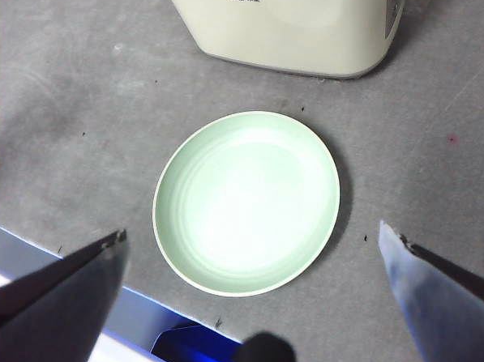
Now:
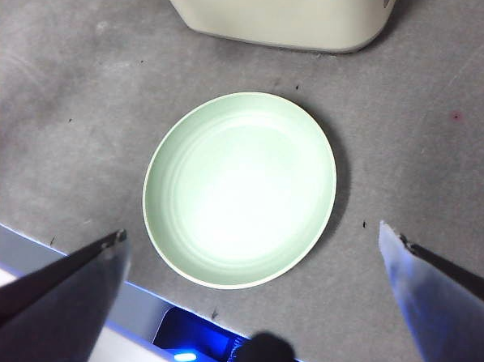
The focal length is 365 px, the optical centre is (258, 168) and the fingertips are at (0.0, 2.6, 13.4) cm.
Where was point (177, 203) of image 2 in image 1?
[185, 214]
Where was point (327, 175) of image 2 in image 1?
[331, 189]
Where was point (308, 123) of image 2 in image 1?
[313, 141]
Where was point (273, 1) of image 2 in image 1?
[283, 29]
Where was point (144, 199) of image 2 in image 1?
[154, 210]
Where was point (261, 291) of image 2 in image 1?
[265, 300]
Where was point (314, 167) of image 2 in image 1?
[319, 182]
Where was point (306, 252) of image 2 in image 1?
[309, 262]
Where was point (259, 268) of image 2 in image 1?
[264, 278]
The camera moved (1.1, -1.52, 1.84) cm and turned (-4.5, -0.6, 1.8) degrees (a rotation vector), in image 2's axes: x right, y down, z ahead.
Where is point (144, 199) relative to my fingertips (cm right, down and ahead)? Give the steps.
In image 1: (154, 210)
Lens distortion: small
With the camera's turn undone = (154, 210) rotated by (4.5, 0.6, -1.8) degrees = (160, 184)
Parallax in x = 160 - 144 = 16 px
Pixels from centre = 160 - 258 = -98 px
Depth = (focal length * move right - pixels from centre * move ahead) / parallax = (365 * 1.1 - (-98) * 1.84) / 16 = (401.5 - (-180.32)) / 16 = 581.82 / 16 = 36.4 cm
Right of the camera = (x - centre x) * depth / focal length = (144 - 258) * 36.4 / 365 = -11.4 cm
Down from the camera = (y - centre y) * depth / focal length = (199 - 168) * 36.4 / 365 = 3.1 cm
Offset = (right, down, depth) - fingertips = (-11.4, 3.1, 36.4) - (0.0, 2.6, 13.4) = (-11.4, 0.5, 23.0) cm
Between the fingers? no
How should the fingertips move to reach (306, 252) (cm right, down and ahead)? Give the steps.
In image 1: (309, 262)
Lens distortion: small
With the camera's turn undone = (309, 262) rotated by (4.5, 0.6, -1.8) degrees = (314, 230)
Parallax in y = 230 - 252 = -22 px
Pixels from centre = 230 - 168 = 62 px
Depth = (focal length * move down - pixels from centre * move ahead) / parallax = (365 * (-1.52) - 62 * 1.84) / (-22) = (-554.8 - 114.08) / (-22) = -668.88 / (-22) = 30.4 cm
Right of the camera = (x - centre x) * depth / focal length = (306 - 258) * 30.4 / 365 = 4.0 cm
Down from the camera = (y - centre y) * depth / focal length = (252 - 168) * 30.4 / 365 = 7.0 cm
Offset = (right, down, depth) - fingertips = (4.0, 7.0, 30.4) - (0.0, 2.6, 13.4) = (4.0, 4.4, 17.0) cm
Between the fingers? no
